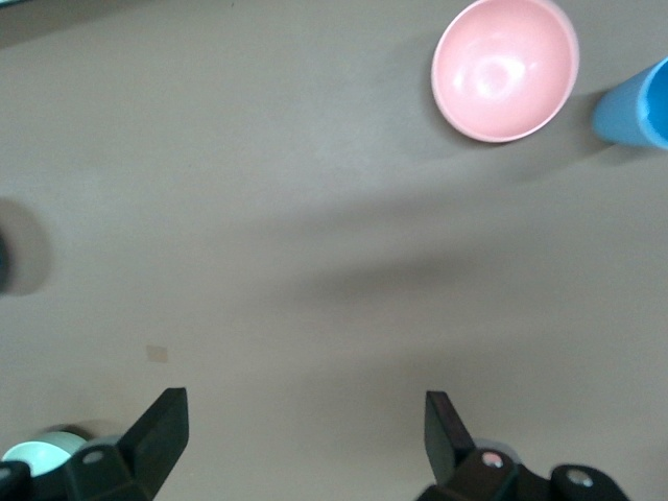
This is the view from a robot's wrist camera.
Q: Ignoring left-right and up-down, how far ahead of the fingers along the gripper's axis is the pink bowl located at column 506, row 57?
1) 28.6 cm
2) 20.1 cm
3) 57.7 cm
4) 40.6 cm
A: 1
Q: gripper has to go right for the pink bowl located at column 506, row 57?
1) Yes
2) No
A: 1
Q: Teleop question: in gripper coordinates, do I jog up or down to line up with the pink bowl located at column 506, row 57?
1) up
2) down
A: 1
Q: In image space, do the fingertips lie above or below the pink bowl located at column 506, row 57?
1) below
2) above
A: 1
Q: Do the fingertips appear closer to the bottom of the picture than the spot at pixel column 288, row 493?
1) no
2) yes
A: 1
